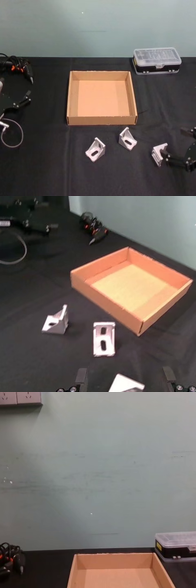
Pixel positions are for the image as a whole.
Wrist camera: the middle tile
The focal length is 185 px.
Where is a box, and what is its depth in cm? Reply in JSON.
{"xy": [102, 296], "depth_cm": 36.6}
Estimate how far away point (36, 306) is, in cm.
37.1
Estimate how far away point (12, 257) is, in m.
0.49
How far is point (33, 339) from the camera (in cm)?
31.6
